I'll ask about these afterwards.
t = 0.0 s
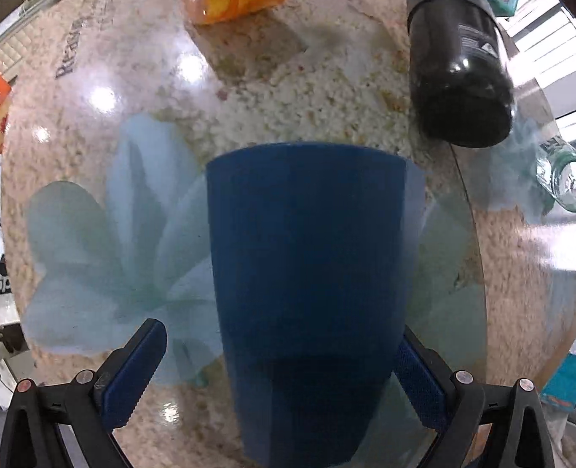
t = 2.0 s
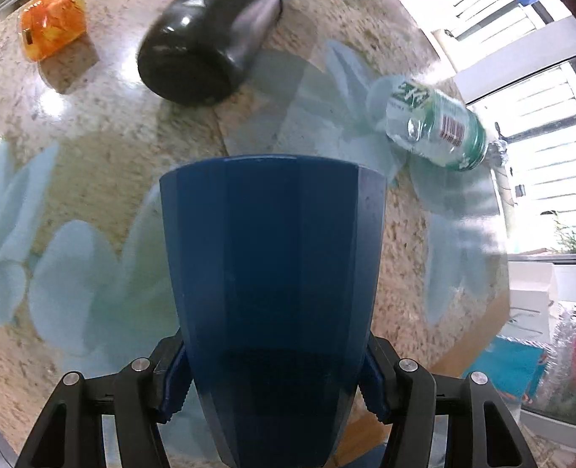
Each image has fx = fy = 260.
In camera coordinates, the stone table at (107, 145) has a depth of 5 inches.
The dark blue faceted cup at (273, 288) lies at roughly 2 inches from the camera.
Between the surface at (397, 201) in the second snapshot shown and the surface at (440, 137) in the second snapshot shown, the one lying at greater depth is the surface at (397, 201) in the second snapshot shown.
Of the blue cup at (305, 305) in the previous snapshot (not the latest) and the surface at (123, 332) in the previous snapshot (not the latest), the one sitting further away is the surface at (123, 332) in the previous snapshot (not the latest).
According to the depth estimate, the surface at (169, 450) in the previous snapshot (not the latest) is 4 inches from the camera.
